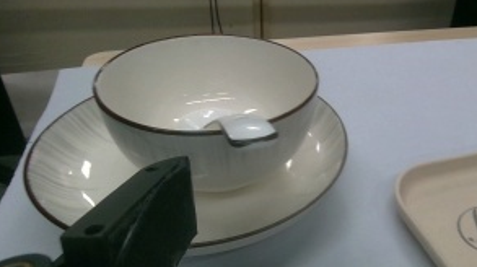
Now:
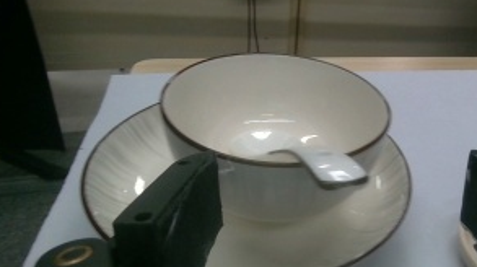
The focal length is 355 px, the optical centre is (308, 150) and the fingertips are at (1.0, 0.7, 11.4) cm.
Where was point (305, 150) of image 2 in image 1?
[228, 117]
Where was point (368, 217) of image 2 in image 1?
[308, 180]
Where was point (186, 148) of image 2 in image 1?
[120, 127]
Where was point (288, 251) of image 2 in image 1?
[233, 216]
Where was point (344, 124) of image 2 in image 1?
[278, 95]
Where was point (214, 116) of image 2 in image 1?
[154, 99]
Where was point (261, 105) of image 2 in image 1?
[200, 84]
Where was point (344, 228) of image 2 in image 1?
[286, 192]
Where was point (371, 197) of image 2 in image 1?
[312, 162]
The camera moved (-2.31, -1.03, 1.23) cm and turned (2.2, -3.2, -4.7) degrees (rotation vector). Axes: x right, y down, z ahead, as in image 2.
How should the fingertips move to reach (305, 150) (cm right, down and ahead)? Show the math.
Match in image 1: (228, 117)
Lens distortion: small
Without the rotation = (228, 117) rotated by (-2.2, 3.2, 4.7) degrees = (251, 125)
Disparity in x = 251 - 305 = -54 px
Pixels from centre = 251 - 308 = -57 px
Depth = (focal length * move right - pixels from centre * move ahead) / disparity = (355 * (-2.31) - (-57) * 1.23) / (-54) = (-820.05 - (-70.11)) / (-54) = -749.94 / (-54) = 13.9 cm
Right of the camera = (x - centre x) * depth / focal length = (305 - 308) * 13.9 / 355 = -0.1 cm
Down from the camera = (y - centre y) * depth / focal length = (150 - 150) * 13.9 / 355 = 0.0 cm
Offset = (right, down, depth) - fingertips = (-0.1, 0.0, 13.9) - (1.0, 0.7, 11.4) = (-1.1, -0.7, 2.5) cm
Between the fingers? no
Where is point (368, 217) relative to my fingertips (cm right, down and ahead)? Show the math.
Match in image 1: (308, 180)
Lens distortion: small
Without the rotation = (308, 180) rotated by (-2.2, 3.2, 4.7) degrees = (325, 195)
Disparity in x = 325 - 368 = -43 px
Pixels from centre = 325 - 308 = 17 px
Depth = (focal length * move right - pixels from centre * move ahead) / disparity = (355 * (-2.31) - 17 * 1.23) / (-43) = (-820.05 - 20.91) / (-43) = -840.96 / (-43) = 19.6 cm
Right of the camera = (x - centre x) * depth / focal length = (368 - 308) * 19.6 / 355 = 3.3 cm
Down from the camera = (y - centre y) * depth / focal length = (217 - 150) * 19.6 / 355 = 3.7 cm
Offset = (right, down, depth) - fingertips = (3.3, 3.7, 19.6) - (1.0, 0.7, 11.4) = (2.3, 3.0, 8.2) cm
Between the fingers? no
